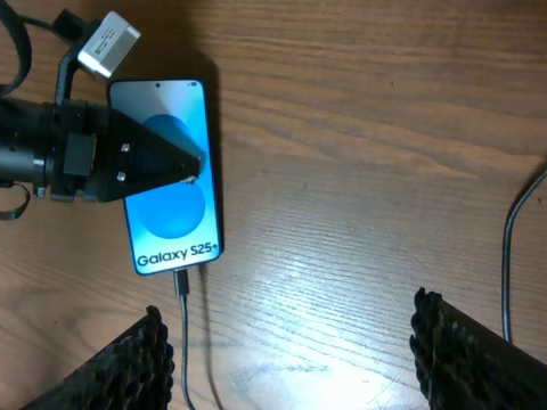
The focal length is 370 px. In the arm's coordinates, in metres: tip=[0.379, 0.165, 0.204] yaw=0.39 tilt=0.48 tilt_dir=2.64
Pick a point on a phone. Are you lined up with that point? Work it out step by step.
Phone: pixel (172, 212)
Going straight down, the gripper lands at: (362, 232)
Error right in the image ≈ -0.151 m
Error up in the image ≈ 0.014 m
Image right, in the arm's axes = (cos(yaw), sin(yaw)) = (cos(0.39), sin(0.39)) = (0.925, 0.380)
Image up, in the arm's axes = (-sin(yaw), cos(yaw)) = (-0.380, 0.925)
Move = error right × image right + error up × image up = -0.151 × (0.925, 0.380) + 0.014 × (-0.380, 0.925) = (-0.145, -0.044) m
Goal = tip + move = (0.379, 0.165) + (-0.145, -0.044) = (0.234, 0.121) m
Distance to move = √((-0.145)² + (-0.044)²) = 0.152 m
Lined up (within 0.02 m)? 0.152 ≥ 0.02, so no
